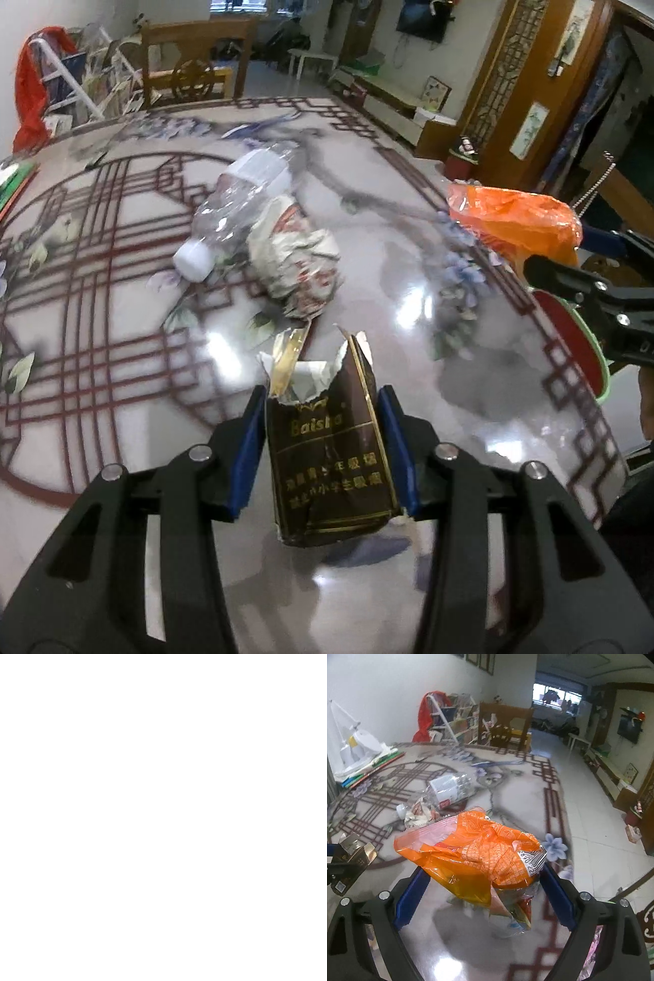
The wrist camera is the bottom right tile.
Q1. Which of the two, the surface at (397, 770) or the orange wrapper at pixel (474, 855), is further from the camera? Answer in a sentence.
A1. Of the surface at (397, 770) and the orange wrapper at pixel (474, 855), the camera is farther from the surface at (397, 770).

Q2. Which of the two, the surface at (562, 749) or the surface at (497, 828), is further from the camera? Answer in a sentence.
A2. Of the surface at (562, 749) and the surface at (497, 828), the camera is farther from the surface at (562, 749).

Q3. Which of the two, the surface at (597, 794) or the surface at (576, 928), is further from the camera? Answer in a sentence.
A3. Of the surface at (597, 794) and the surface at (576, 928), the camera is farther from the surface at (597, 794).

Q4. Which of the two, the surface at (535, 798) or the surface at (371, 897), is further from the camera? Answer in a sentence.
A4. Of the surface at (535, 798) and the surface at (371, 897), the camera is farther from the surface at (535, 798).

Q5. What is the distance between the orange wrapper at pixel (474, 855) and the surface at (535, 798), measured point to point, in mm? A rough figure will do. Answer in a sentence.
A5. distance from the orange wrapper at pixel (474, 855) to the surface at (535, 798) is roughly 322mm

Q6. Roughly how far is the surface at (562, 749) from the surface at (576, 928) in the actual scene, in mm? A rough figure will do. Answer in a sentence.
A6. A straight line from the surface at (562, 749) to the surface at (576, 928) would be 4278mm long.

Q7. how far is the surface at (597, 794) from the surface at (397, 770) in real life
Answer in mm. A rough figure will do. Answer in a sentence.
A7. Taking depth into account, the surface at (397, 770) and the surface at (597, 794) are 2522mm apart.

